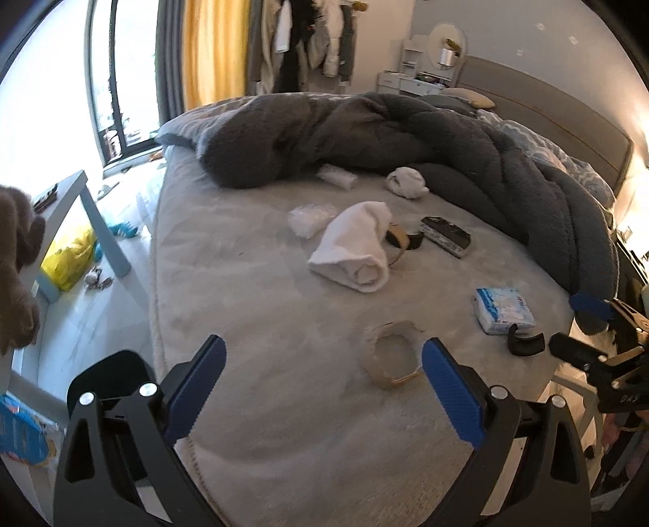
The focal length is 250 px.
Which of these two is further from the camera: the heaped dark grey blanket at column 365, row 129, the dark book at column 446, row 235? The heaped dark grey blanket sits farther back.
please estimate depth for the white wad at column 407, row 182 Maybe 38 centimeters.
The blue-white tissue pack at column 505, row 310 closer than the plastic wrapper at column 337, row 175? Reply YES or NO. YES
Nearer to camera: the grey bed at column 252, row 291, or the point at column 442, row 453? It looks like the point at column 442, row 453 is nearer.
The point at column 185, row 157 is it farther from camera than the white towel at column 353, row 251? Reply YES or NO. YES
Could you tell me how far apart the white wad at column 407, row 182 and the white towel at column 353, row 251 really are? Close to 24 centimeters.
